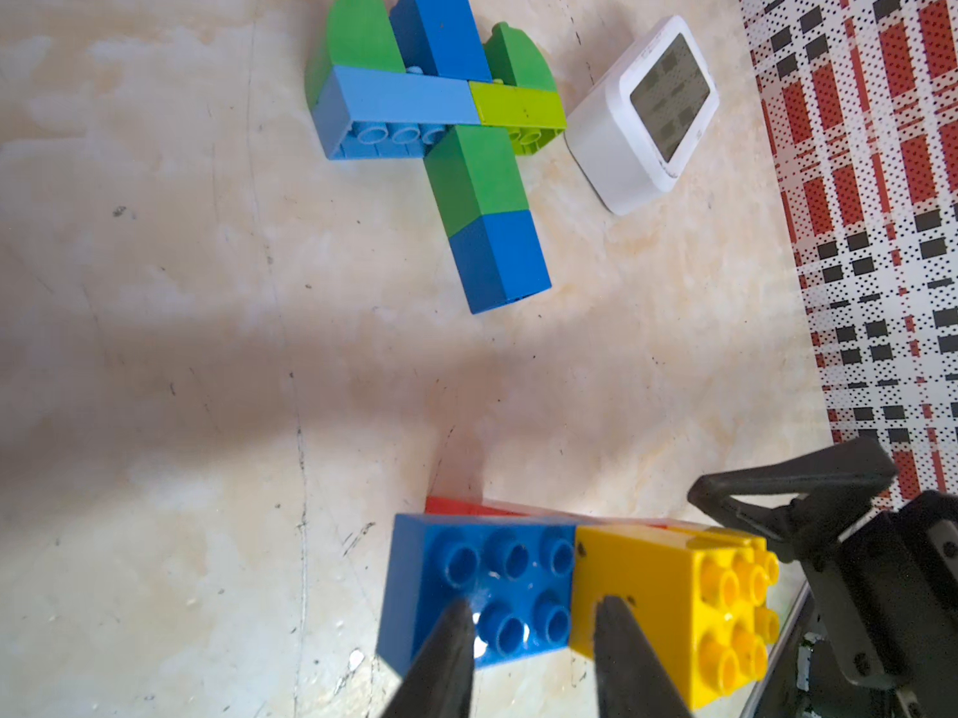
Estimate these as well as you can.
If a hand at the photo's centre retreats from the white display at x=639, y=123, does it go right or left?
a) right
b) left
b
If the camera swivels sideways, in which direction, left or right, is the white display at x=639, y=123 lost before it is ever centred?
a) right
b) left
b
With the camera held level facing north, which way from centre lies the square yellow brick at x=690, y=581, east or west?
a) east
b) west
a
